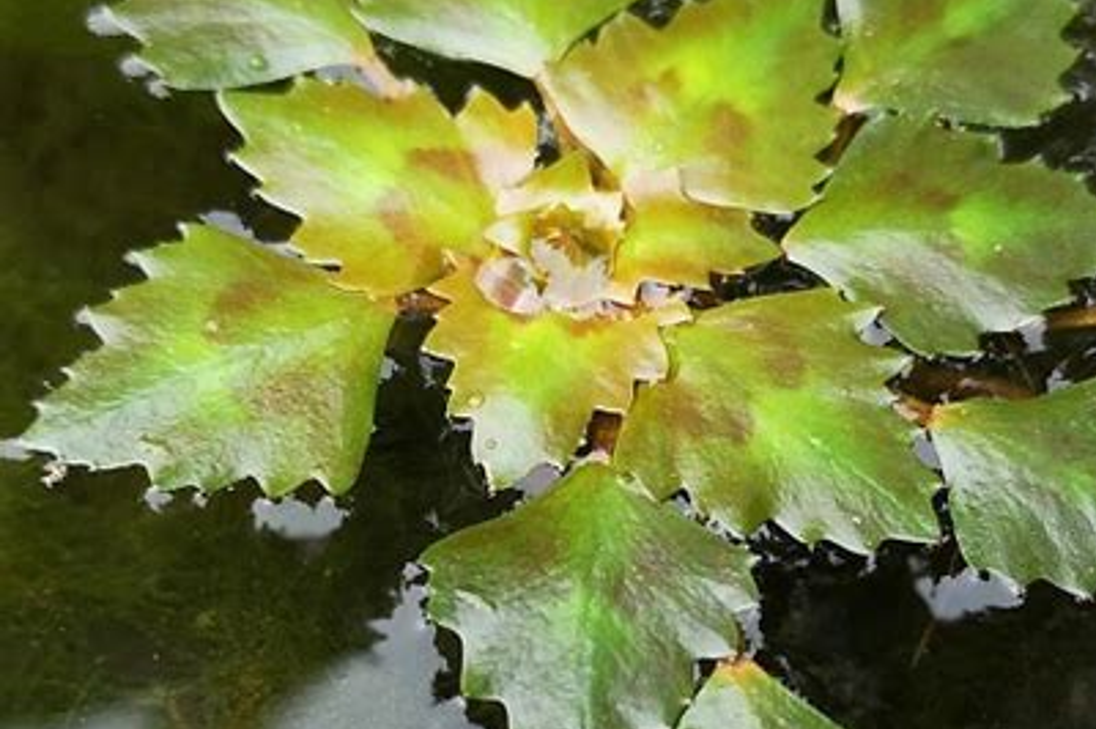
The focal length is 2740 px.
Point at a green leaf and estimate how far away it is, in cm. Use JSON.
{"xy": [223, 374], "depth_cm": 35.7}
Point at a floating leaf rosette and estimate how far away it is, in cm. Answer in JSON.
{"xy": [658, 305], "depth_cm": 37.0}
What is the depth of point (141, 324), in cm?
35.8
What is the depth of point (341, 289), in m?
0.369
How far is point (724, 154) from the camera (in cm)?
37.2
